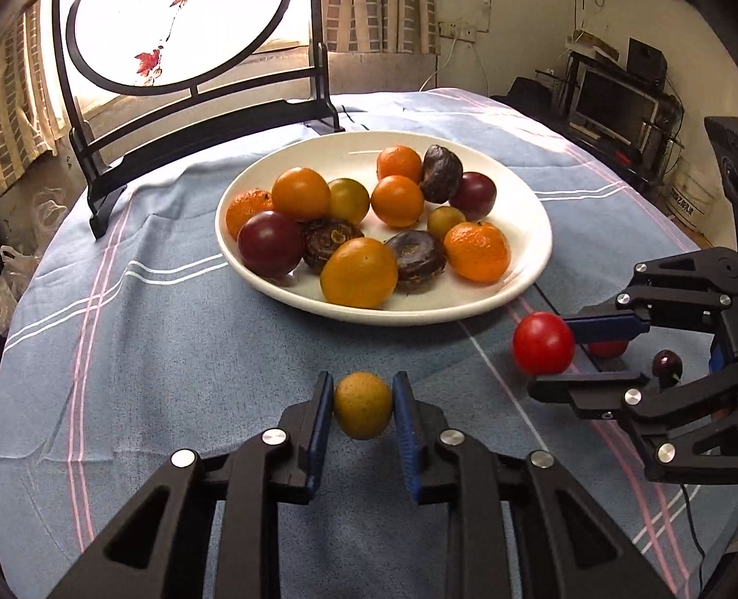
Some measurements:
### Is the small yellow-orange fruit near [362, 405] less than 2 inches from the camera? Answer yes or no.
no

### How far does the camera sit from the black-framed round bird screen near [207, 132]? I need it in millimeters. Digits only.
307

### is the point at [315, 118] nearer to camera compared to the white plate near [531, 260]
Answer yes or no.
no

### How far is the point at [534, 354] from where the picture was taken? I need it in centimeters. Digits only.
11.0

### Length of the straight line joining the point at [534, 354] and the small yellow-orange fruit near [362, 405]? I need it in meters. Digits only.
0.073

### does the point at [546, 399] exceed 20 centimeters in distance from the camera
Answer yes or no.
no

